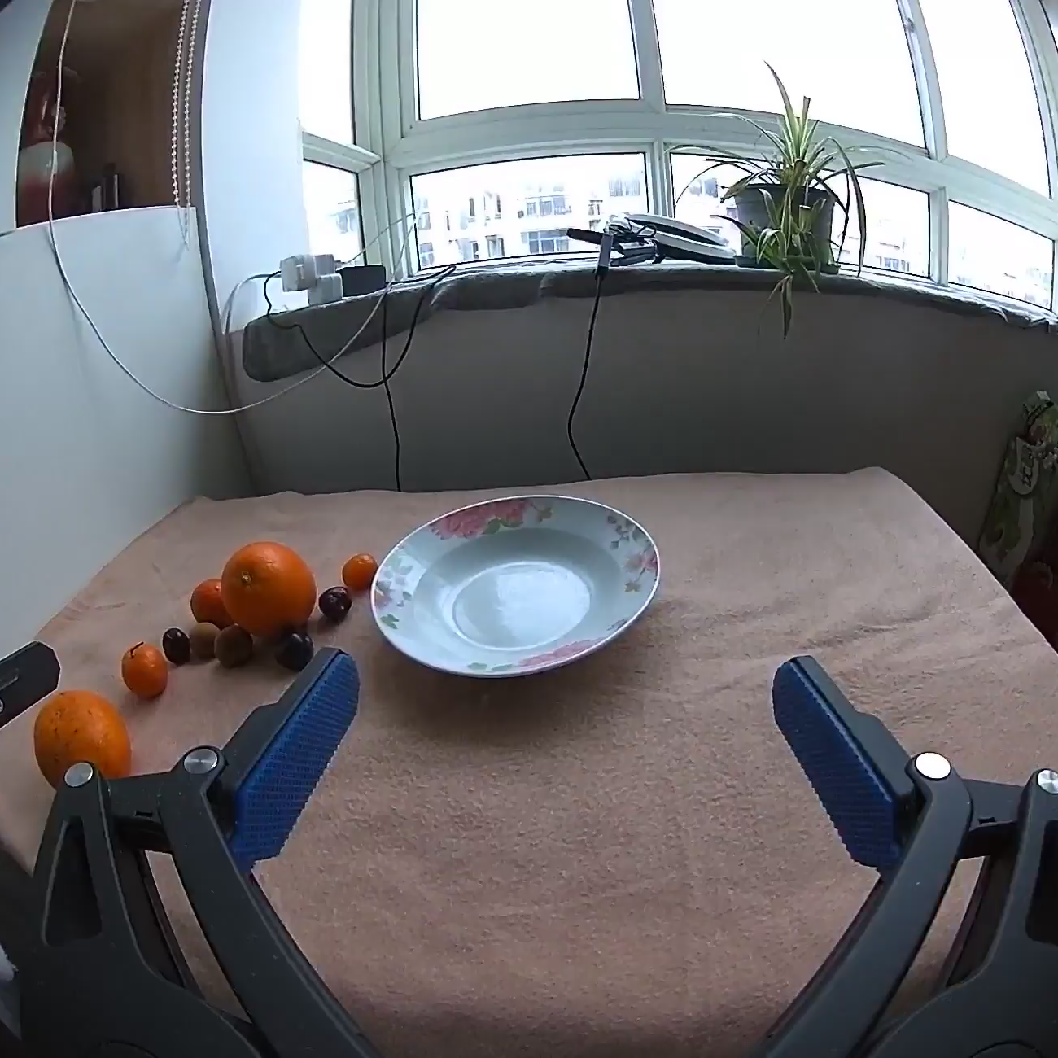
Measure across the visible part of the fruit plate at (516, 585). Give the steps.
Physical span: about 17.1 cm
Opposite edges: (372, 608), (659, 563)
Apparent span = sqrt((659 - 372)^2 + (608 - 563)^2) = 291 px
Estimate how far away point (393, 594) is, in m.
0.295
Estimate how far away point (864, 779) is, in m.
0.063
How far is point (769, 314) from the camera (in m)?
0.508
